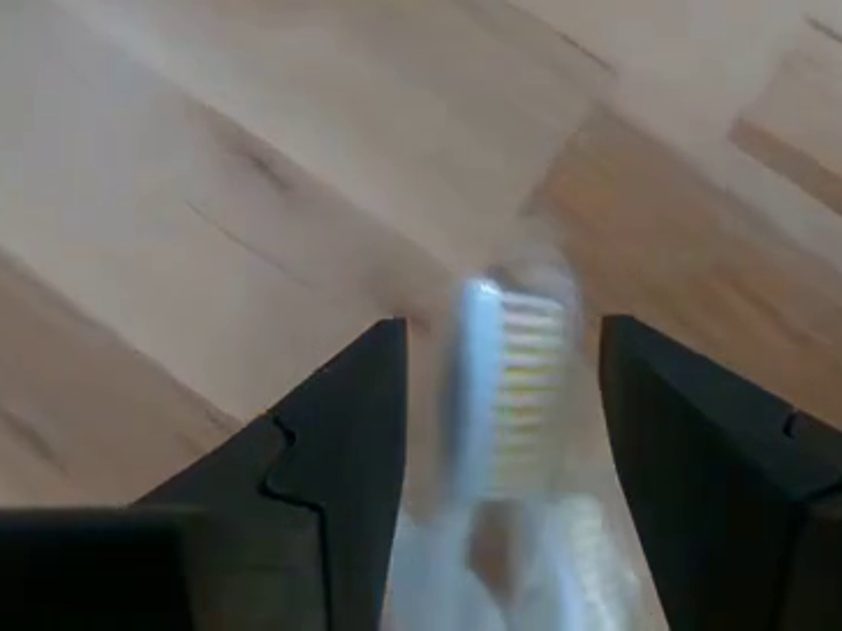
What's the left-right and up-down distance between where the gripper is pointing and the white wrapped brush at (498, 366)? 0.1 cm left / 1.4 cm down.
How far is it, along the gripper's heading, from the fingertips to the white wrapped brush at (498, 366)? ~1.5 cm.
